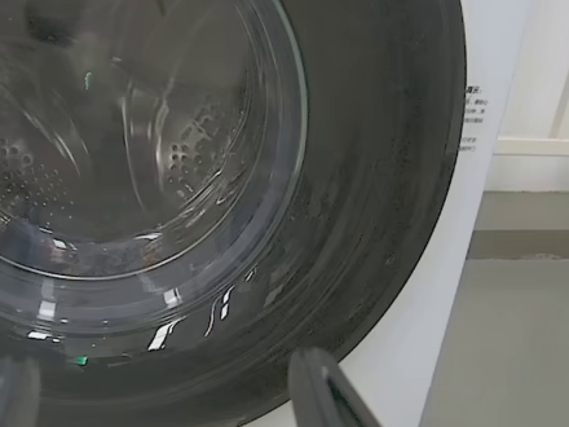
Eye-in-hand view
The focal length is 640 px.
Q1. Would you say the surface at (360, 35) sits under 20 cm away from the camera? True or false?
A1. false

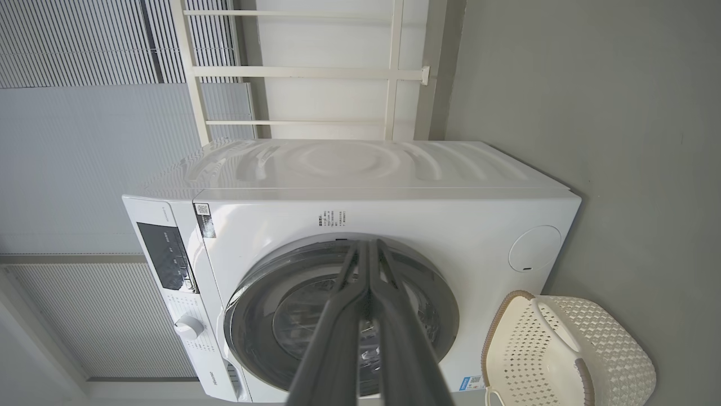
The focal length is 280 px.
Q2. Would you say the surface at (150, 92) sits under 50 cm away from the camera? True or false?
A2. false

